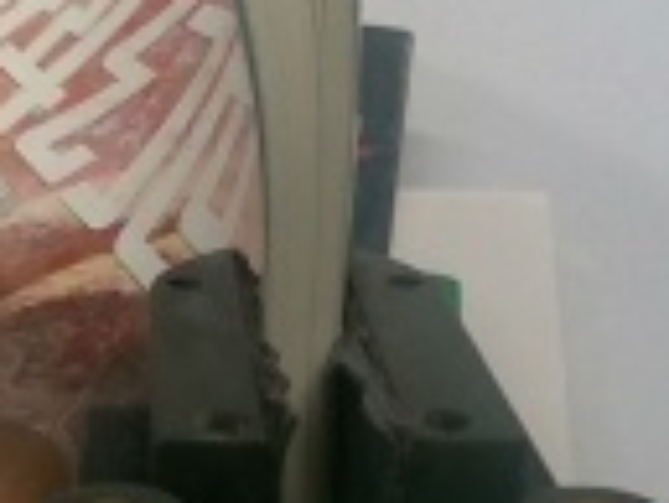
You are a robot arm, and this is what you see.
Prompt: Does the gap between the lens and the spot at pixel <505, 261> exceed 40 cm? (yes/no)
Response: no

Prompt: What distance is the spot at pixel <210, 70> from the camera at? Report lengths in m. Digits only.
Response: 0.230

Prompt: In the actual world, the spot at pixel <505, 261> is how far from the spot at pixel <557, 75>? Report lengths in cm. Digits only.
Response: 6.6

